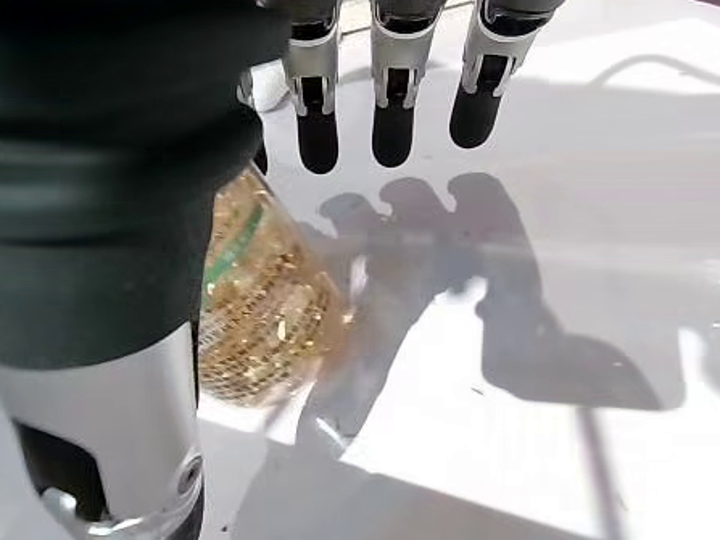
[INFO] pixel [319, 28] or pixel [150, 408] farther away: pixel [319, 28]
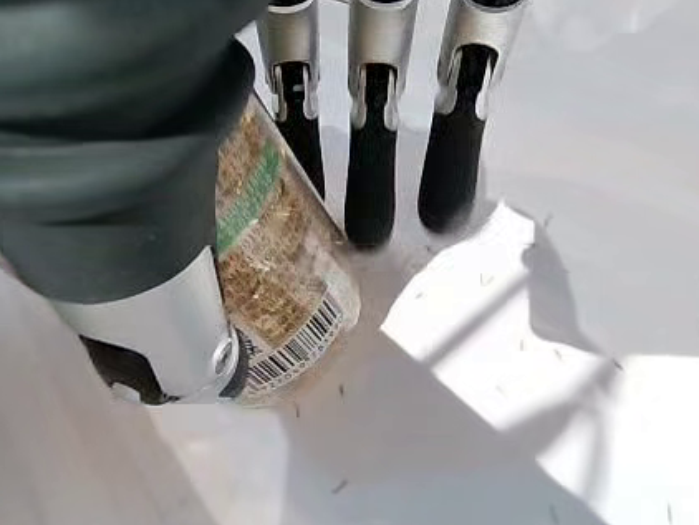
[INFO] pixel [303, 393] or the printed label at pixel [277, 267] farther away: pixel [303, 393]
